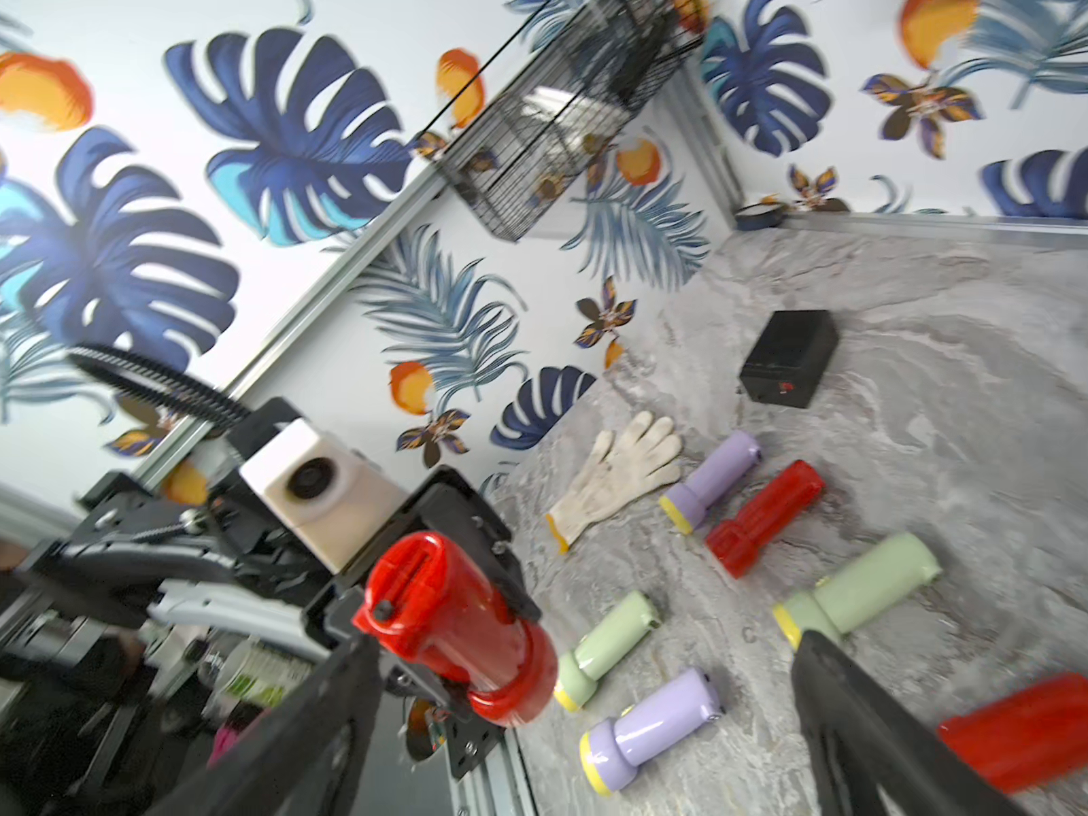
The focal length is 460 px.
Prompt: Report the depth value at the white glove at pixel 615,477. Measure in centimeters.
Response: roughly 62.3 cm

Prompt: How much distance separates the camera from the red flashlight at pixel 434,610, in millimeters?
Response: roughly 149 mm

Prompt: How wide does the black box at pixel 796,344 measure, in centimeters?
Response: roughly 7.9 cm

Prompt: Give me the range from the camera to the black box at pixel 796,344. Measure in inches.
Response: roughly 20.0 in

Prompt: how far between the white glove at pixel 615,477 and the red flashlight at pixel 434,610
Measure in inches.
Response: roughly 19.0 in

